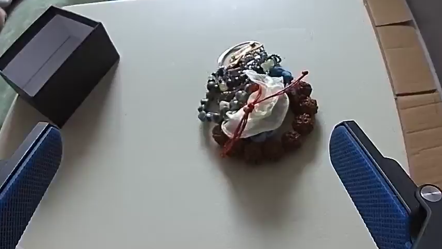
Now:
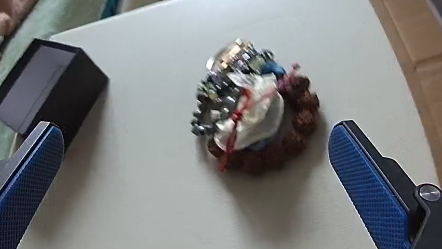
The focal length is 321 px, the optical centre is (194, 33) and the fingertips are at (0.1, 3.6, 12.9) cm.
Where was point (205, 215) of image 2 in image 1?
[203, 196]
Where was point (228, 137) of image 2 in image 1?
[236, 126]
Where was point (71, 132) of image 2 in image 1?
[77, 100]
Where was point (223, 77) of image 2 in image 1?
[235, 72]
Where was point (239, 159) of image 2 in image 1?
[241, 148]
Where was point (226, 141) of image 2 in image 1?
[235, 129]
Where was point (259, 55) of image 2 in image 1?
[269, 58]
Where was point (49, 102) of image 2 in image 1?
[61, 70]
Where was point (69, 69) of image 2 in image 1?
[85, 42]
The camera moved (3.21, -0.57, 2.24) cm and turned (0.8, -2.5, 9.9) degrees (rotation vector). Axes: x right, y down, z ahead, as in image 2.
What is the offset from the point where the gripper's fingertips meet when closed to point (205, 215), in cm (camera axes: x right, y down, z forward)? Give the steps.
Same point in image 1: (203, 196)
Lens distortion: large, but it has little effect on this depth
With the camera's turn undone = (203, 196) rotated by (-0.8, 2.5, -9.9) degrees = (246, 197)
Shift in x = 246 - 205 = 41 px
Pixels from centre = 246 - 194 = 52 px
Depth = (focal length × move right - pixels from centre × move ahead) / shift = (321 × 3.21 - 52 × 2.24) / 41 = (1030.41 - 116.48) / 41 = 913.93 / 41 = 22.3 cm
Right of the camera ≈ 0.9 cm
Down from the camera ≈ 14.3 cm
From the fingertips = (right, down, depth) - fingertips = (0.9, 14.3, 22.3) - (0.1, 3.6, 12.9) = (0.8, 10.7, 9.4) cm
Between the fingers? no
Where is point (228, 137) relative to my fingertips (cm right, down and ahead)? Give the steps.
Same point in image 1: (236, 126)
Lens distortion: small
With the camera's turn undone = (236, 126) rotated by (-0.8, 2.5, -9.9) degrees = (266, 122)
Shift in x = 266 - 228 = 38 px
Pixels from centre = 266 - 194 = 72 px
Depth = (focal length × move right - pixels from centre × move ahead) / shift = (321 × 3.21 - 72 × 2.24) / 38 = (1030.41 - 161.28) / 38 = 869.13 / 38 = 22.9 cm
Right of the camera ≈ 2.5 cm
Down from the camera ≈ 7.7 cm
From the fingertips = (right, down, depth) - fingertips = (2.5, 7.7, 22.9) - (0.1, 3.6, 12.9) = (2.4, 4.1, 10.0) cm
Between the fingers? no
